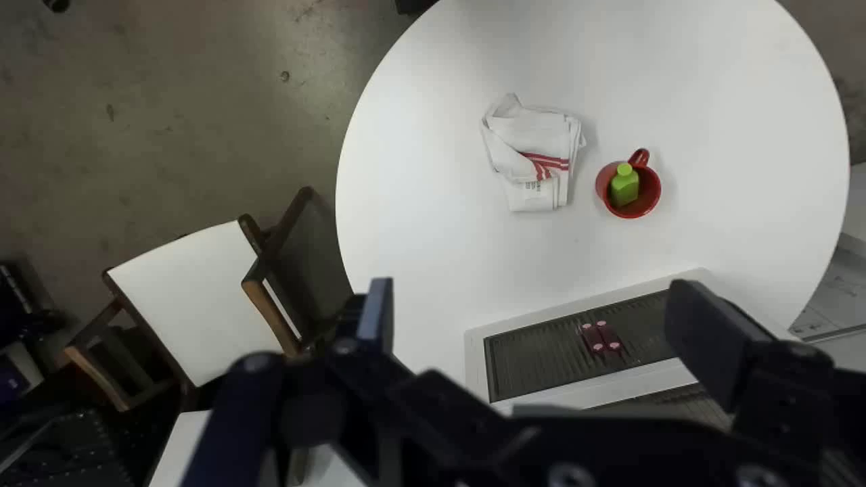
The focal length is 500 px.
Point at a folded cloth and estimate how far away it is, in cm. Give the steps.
Position in the image: (535, 141)
Edges: (509, 208), (541, 107)
Size in the image = √((541 - 509)² + (208 - 107)²) = 106 px
Real size ≈ 18.8 cm
Distance = focal length × real size / size in the image = 500 × 18.8 / 106 = 88.7 cm
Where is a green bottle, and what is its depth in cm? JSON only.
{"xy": [624, 190], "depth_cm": 87.7}
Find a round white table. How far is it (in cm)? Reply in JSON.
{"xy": [433, 170], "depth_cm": 95.1}
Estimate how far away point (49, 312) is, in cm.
203.3
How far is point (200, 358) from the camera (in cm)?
165.3
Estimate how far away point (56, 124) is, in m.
1.80
